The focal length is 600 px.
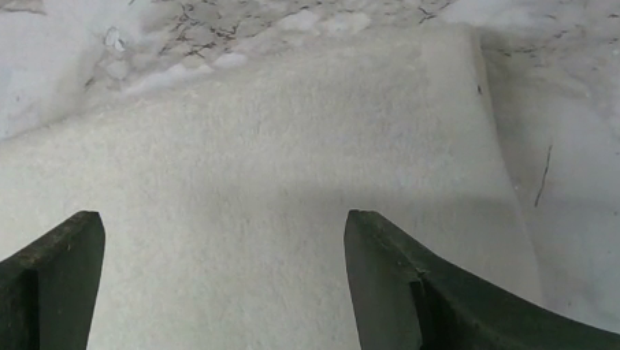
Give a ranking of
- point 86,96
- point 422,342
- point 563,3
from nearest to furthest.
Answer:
point 422,342 < point 563,3 < point 86,96

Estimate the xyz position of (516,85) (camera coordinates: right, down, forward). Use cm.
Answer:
(6.0, -2.6, 17.8)

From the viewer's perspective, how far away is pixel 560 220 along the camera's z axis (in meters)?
0.18

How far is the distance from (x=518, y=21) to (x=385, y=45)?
0.04 metres

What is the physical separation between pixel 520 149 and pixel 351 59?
0.190ft

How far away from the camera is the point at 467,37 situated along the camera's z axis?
181 mm

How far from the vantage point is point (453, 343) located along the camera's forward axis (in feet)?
0.26

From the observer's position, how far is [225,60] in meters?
0.22

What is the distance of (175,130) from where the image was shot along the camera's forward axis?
218 mm

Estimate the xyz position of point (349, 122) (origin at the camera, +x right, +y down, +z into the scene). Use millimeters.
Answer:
(12, -17, 192)

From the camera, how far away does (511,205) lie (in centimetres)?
17.9

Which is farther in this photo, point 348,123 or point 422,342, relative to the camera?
point 348,123

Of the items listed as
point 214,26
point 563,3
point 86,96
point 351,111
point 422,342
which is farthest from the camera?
point 86,96

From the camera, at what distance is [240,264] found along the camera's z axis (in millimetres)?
214

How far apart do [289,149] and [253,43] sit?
1.66 inches

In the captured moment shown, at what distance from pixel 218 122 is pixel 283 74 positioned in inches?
1.18

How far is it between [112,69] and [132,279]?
0.09 metres

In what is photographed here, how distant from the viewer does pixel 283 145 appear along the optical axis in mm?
202

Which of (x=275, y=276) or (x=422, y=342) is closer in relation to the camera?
(x=422, y=342)

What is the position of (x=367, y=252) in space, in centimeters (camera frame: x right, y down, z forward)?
(1.2, 1.6, 12.8)

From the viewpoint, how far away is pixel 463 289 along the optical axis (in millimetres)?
95

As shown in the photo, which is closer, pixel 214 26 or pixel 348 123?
pixel 348 123

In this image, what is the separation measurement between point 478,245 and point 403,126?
0.137ft
